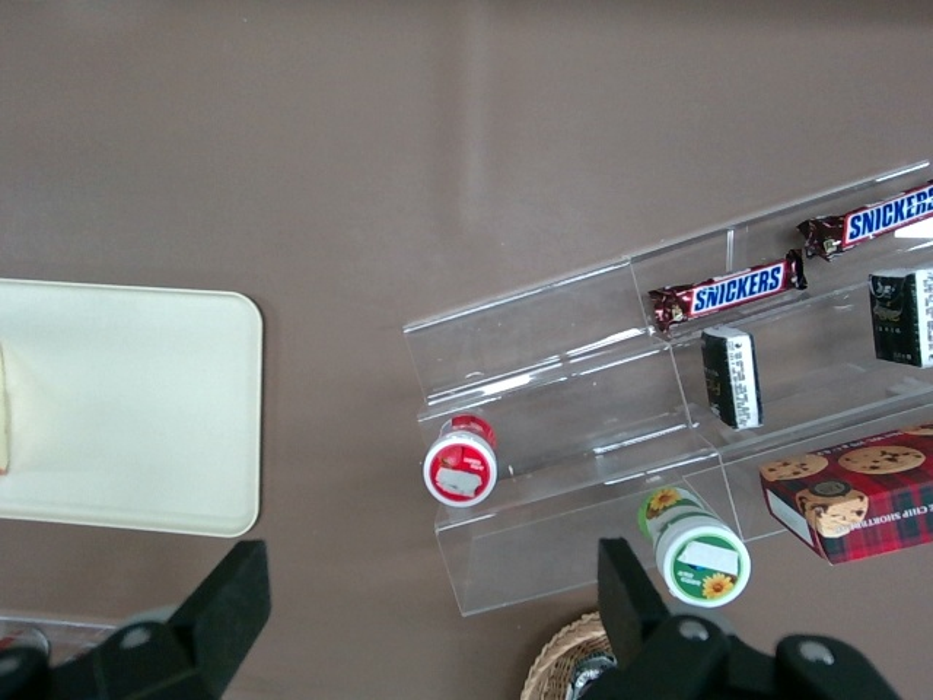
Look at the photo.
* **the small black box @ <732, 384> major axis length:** 7.6 cm
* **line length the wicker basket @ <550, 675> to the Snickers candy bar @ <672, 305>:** 38.8 cm
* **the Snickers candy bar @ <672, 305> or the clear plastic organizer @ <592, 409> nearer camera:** the Snickers candy bar
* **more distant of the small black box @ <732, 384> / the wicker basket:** the wicker basket
